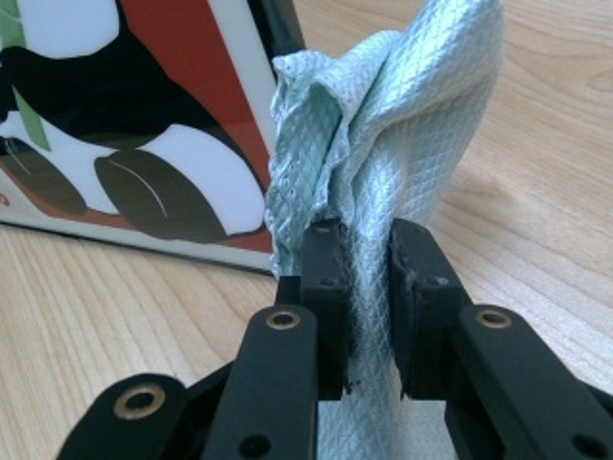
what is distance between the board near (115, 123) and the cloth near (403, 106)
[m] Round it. 0.09 metres.
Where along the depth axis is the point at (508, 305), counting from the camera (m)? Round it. 0.12 metres.
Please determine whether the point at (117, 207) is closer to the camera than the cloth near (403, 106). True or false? False.
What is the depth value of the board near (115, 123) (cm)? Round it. 13 centimetres.
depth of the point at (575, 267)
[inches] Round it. 5 inches.
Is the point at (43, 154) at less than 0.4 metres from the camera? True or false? True.
